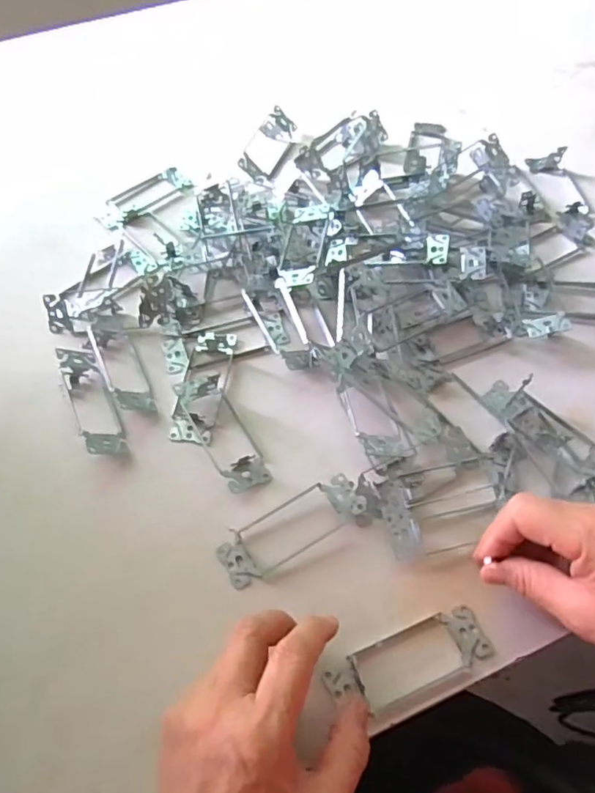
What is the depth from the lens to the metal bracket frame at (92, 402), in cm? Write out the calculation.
Opposite edges: (73, 349), (112, 457)
True span across the view: about 9.1 cm
Span in pixels = sqrt((112 - 73)^2 + (457 - 349)^2) = 115 px
Focal length: about 570 px
Distance = focal length * true span / span in pixels = 570 * 9.1 / 115 = 45.1 cm
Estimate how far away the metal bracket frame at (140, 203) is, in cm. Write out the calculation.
Opposite edges: (100, 222), (186, 176)
True span across the view: about 9.9 cm
Span in pixels = sqrt((186 - 100)^2 + (222 - 176)^2) = 98 px
Distance = focal length * true span / span in pixels = 570 * 9.9 / 98 = 57.6 cm
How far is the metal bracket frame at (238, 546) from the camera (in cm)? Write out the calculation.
Opposite edges: (223, 568), (363, 493)
True span across the view: about 11.3 cm
Span in pixels = sqrt((363 - 223)^2 + (568 - 493)^2) = 159 px
Distance = focal length * true span / span in pixels = 570 * 11.3 / 159 = 40.5 cm
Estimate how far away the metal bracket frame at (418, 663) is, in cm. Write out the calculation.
Opposite edges: (332, 700), (486, 634)
True span across the view: about 10.6 cm
Span in pixels = sqrt((486 - 332)^2 + (700 - 634)^2) = 168 px
Distance = focal length * true span / span in pixels = 570 * 10.6 / 168 = 36.0 cm
